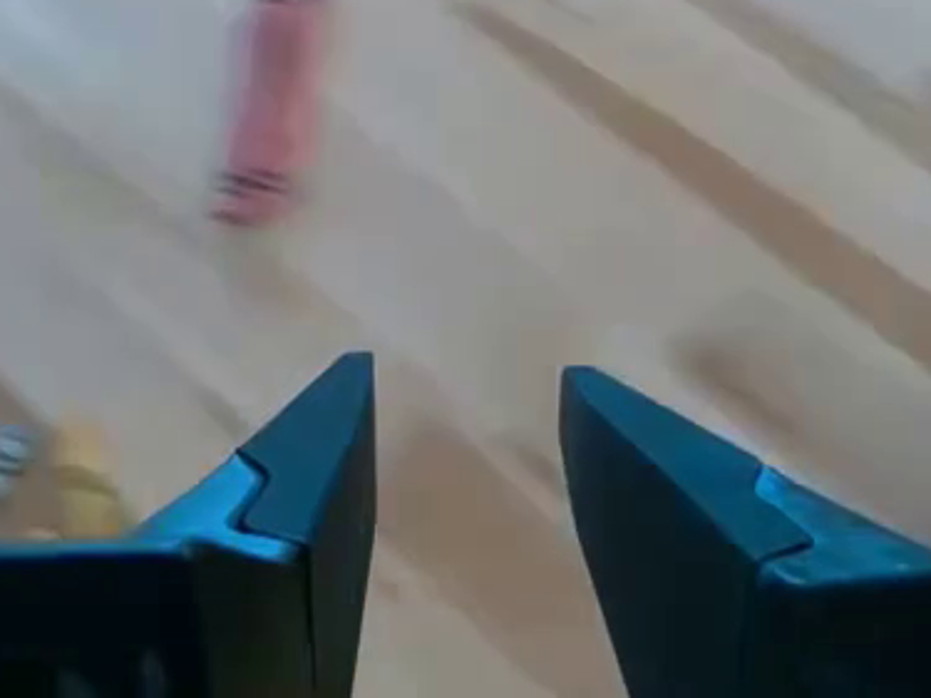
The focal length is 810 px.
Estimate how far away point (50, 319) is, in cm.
25.5
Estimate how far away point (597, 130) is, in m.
0.236
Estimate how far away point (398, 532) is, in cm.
23.3
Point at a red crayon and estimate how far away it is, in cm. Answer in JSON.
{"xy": [274, 110], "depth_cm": 25.1}
